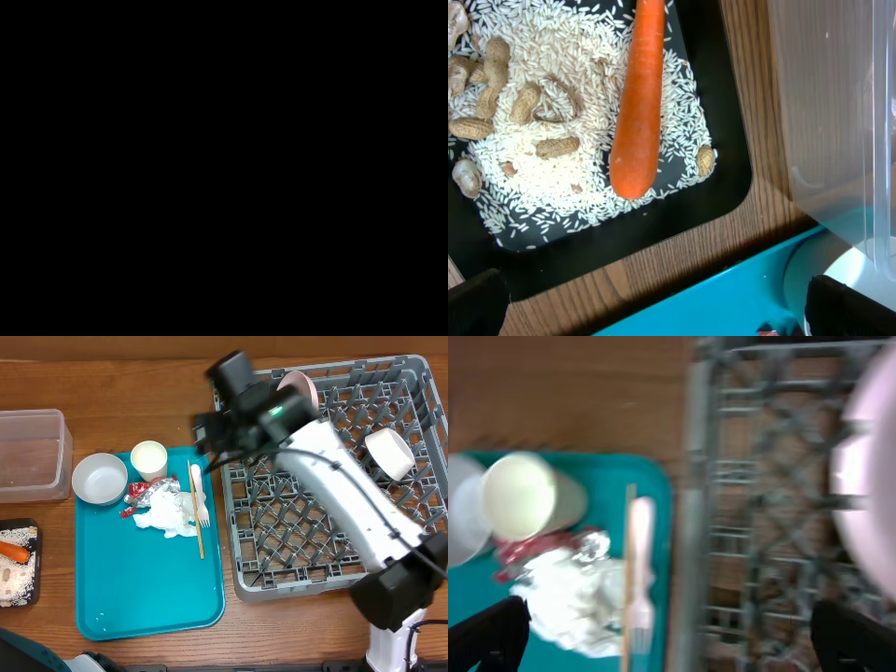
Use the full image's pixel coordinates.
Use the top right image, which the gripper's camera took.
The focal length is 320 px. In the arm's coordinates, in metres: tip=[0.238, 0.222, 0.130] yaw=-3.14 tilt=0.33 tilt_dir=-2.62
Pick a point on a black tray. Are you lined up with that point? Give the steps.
Black tray: pixel (724, 180)
Going straight down, the gripper lands at: (601, 170)
Gap right in the picture: about 0.088 m
Gap up in the picture: about -0.009 m
Picture right, in the arm's axes = (cos(yaw), sin(yaw)) = (cos(-3.14), sin(-3.14)) = (-1.000, -0.002)
Picture up, in the arm's axes = (-sin(yaw), cos(yaw)) = (0.002, -1.000)
Move = gap right * picture right + gap up * picture up = 0.088 * (-1.000, -0.002) + (-0.009) * (0.002, -1.000) = (-0.088, 0.009) m
Goal = tip + move = (0.238, 0.222) + (-0.088, 0.009) = (0.150, 0.231) m
Distance to move = sqrt((-0.088)^2 + 0.009^2) = 0.088 m
Lined up (within 0.02 m)? 0.088 >= 0.02, so no
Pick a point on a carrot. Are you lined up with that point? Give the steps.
Carrot: pixel (636, 107)
Going straight down, the gripper lands at: (601, 170)
Gap right in the picture: about 0.020 m
Gap up in the picture: about 0.045 m
Picture right, in the arm's axes = (cos(yaw), sin(yaw)) = (cos(-3.14), sin(-3.14)) = (-1.000, -0.002)
Picture up, in the arm's axes = (-sin(yaw), cos(yaw)) = (0.002, -1.000)
Move = gap right * picture right + gap up * picture up = 0.020 * (-1.000, -0.002) + 0.045 * (0.002, -1.000) = (-0.020, -0.045) m
Goal = tip + move = (0.238, 0.222) + (-0.020, -0.045) = (0.218, 0.177) m
Distance to move = sqrt((-0.020)^2 + (-0.045)^2) = 0.049 m
Lined up (within 0.02 m)? 0.049 >= 0.02, so no
